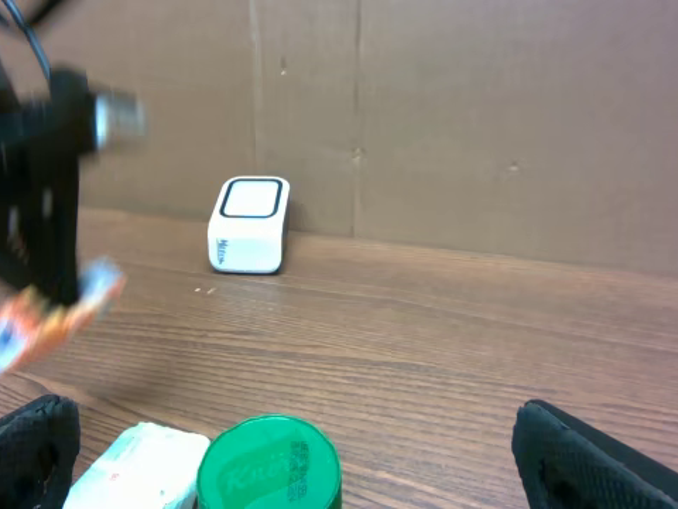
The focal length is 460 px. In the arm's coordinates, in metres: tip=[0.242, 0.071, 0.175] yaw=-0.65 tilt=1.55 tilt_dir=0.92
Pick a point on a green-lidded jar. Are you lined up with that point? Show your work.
Green-lidded jar: at (270, 467)
Going straight down, the gripper lands: below the image
Gap right in the image ≈ -0.014 m
Gap up in the image ≈ 0.073 m
Image right, in the arm's axes = (cos(yaw), sin(yaw)) = (cos(-0.65), sin(-0.65)) = (0.796, -0.605)
Image up, in the arm's axes = (-sin(yaw), cos(yaw)) = (0.605, 0.796)
Move = gap right · image right + gap up · image up = -0.014 · (0.796, -0.605) + 0.073 · (0.605, 0.796) = (0.033, 0.067) m
Target = tip + move = (0.242, 0.071) + (0.033, 0.067) = (0.275, 0.138) m
Length of the move = √(0.033² + 0.067²) = 0.075 m
Lined up (within 0.02 m)? 0.075 ≥ 0.02, so no
